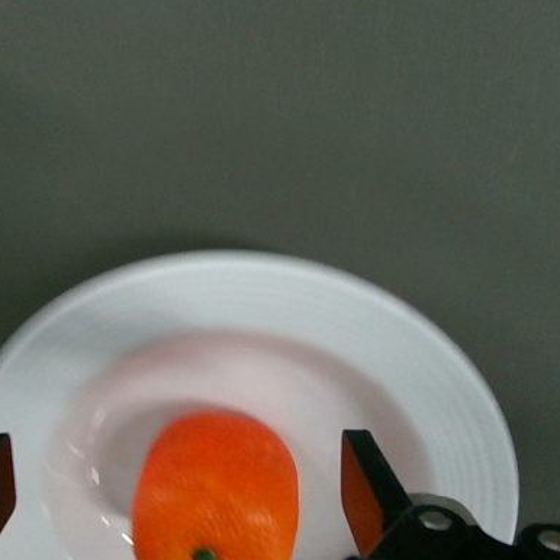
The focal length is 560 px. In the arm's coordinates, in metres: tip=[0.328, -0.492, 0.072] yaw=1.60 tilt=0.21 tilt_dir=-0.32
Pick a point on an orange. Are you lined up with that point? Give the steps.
Orange: at (215, 499)
Where the gripper would land: (201, 360)
Offset right in the picture: about 0.009 m
Offset up in the picture: about -0.029 m
Picture right, in the arm's axes = (cos(yaw), sin(yaw)) = (cos(1.60), sin(1.60)) = (-0.029, 1.000)
Picture up, in the arm's axes = (-sin(yaw), cos(yaw)) = (-1.000, -0.029)
Move = offset right * picture right + offset up * picture up = 0.009 * (-0.029, 1.000) + (-0.029) * (-1.000, -0.029) = (0.029, 0.010) m
Target = tip + move = (0.328, -0.492) + (0.029, 0.010) = (0.357, -0.482) m
Distance to move = sqrt(0.029^2 + 0.010^2) = 0.031 m
Lined up (within 0.02 m)? 0.031 >= 0.02, so no
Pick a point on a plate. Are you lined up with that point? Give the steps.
Plate: at (292, 343)
Where the gripper would land: (201, 360)
Offset right in the picture: about 0.036 m
Offset up in the picture: about 0.011 m
Picture right, in the arm's axes = (cos(yaw), sin(yaw)) = (cos(1.60), sin(1.60)) = (-0.029, 1.000)
Picture up, in the arm's axes = (-sin(yaw), cos(yaw)) = (-1.000, -0.029)
Move = offset right * picture right + offset up * picture up = 0.036 * (-0.029, 1.000) + 0.011 * (-1.000, -0.029) = (-0.012, 0.036) m
Target = tip + move = (0.328, -0.492) + (-0.012, 0.036) = (0.316, -0.456) m
Distance to move = sqrt((-0.012)^2 + 0.036^2) = 0.038 m
Lined up (within 0.02 m)? 0.038 >= 0.02, so no
